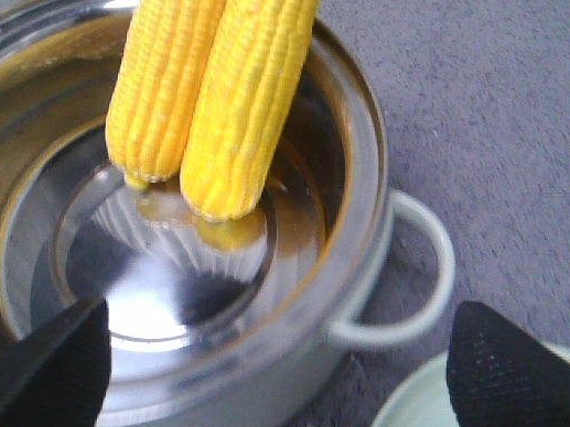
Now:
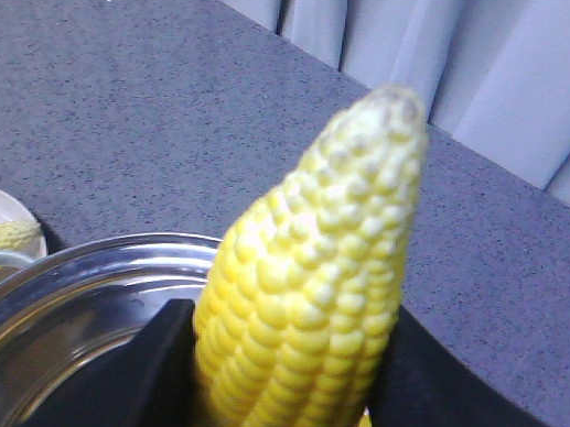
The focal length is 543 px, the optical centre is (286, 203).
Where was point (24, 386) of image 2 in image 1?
out of view
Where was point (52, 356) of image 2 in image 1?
[17, 129]
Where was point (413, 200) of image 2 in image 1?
moved
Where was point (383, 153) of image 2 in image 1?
out of view
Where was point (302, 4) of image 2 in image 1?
out of view
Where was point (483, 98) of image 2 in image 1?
out of view
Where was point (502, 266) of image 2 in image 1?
[439, 14]
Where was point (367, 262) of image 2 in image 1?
moved
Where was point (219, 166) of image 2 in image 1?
out of view
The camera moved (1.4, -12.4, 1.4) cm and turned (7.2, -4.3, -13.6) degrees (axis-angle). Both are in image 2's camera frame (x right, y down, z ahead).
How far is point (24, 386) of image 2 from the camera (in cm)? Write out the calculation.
In image 1: out of view, so can't triangulate
Depth by eye ≈ 31.2 cm
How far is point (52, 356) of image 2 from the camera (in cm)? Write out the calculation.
In image 1: (17, 129)
Lens distortion: small
Without the rotation = (17, 129) rotated by (-7.2, 4.3, 13.6) degrees = (85, 145)
Disparity in y = 145 − 356 = -211 px
Pixels from centre = 145 − 203 = -58 px
Depth = (focal length × move down − pixels from centre × move ahead) / disparity = (543 × (-12.4) − (-58) × 1.4) / (-211) = (-6733.2 − (-81.2)) / (-211) = -6652 / (-211) = 31.5 cm
